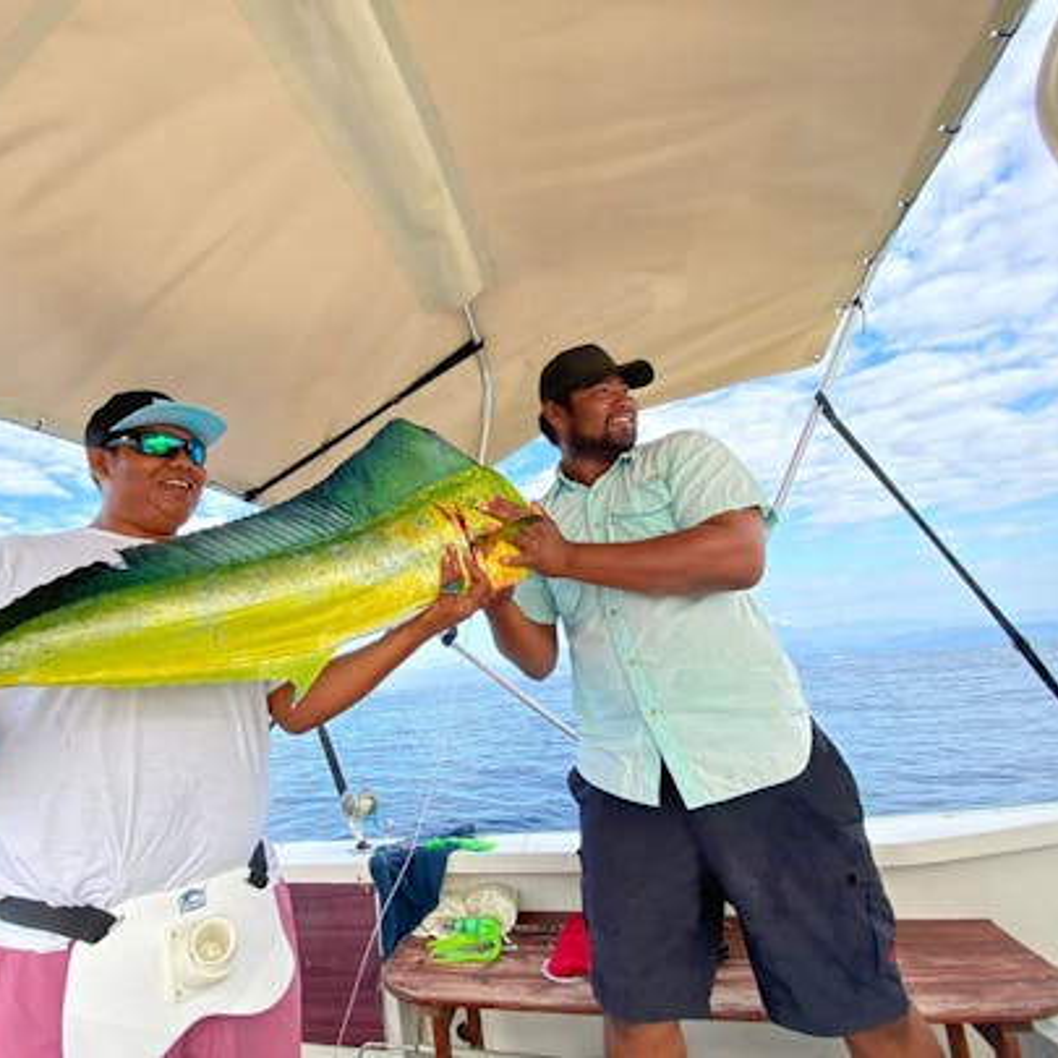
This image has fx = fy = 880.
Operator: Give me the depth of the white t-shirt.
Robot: 4.0 ft
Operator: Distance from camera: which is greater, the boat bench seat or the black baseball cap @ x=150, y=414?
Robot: The boat bench seat
